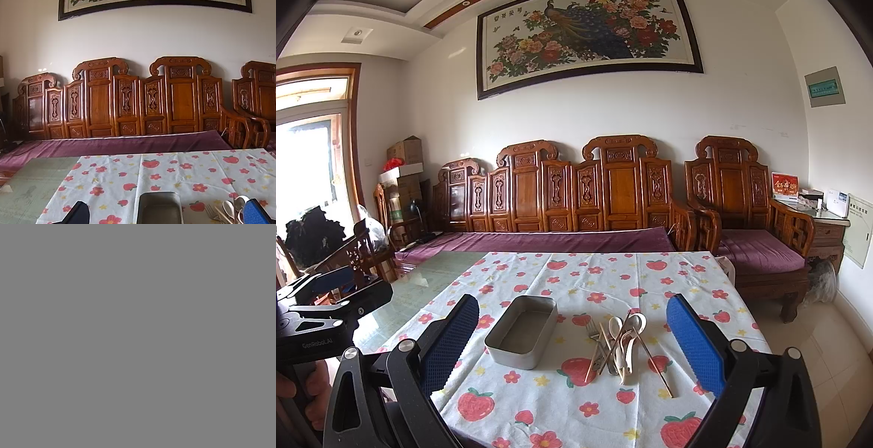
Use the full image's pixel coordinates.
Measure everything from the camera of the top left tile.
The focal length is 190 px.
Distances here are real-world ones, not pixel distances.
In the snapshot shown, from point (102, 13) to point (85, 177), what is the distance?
4.800 feet

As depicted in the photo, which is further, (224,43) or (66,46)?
(66,46)

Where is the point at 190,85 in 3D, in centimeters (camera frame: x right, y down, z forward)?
(43.0, -23.1, 155.5)

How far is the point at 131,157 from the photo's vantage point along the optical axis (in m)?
0.93

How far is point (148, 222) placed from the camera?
481 mm

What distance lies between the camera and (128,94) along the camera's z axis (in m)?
1.62

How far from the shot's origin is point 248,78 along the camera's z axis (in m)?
1.48

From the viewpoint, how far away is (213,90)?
1528 mm

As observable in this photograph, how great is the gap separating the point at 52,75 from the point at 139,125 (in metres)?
1.00

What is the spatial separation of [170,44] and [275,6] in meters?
1.20

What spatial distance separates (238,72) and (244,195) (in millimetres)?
1314

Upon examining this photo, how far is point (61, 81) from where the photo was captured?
1.75 metres

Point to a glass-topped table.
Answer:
(21, 201)

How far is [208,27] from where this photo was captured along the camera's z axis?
59.16 inches

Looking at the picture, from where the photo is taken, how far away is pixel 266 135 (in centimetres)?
94.1

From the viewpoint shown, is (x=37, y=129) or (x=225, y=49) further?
(x=37, y=129)

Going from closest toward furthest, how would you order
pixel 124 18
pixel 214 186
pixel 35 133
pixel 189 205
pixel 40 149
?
1. pixel 189 205
2. pixel 214 186
3. pixel 40 149
4. pixel 124 18
5. pixel 35 133

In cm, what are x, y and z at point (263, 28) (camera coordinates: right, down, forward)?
(113.3, -87.4, 141.4)
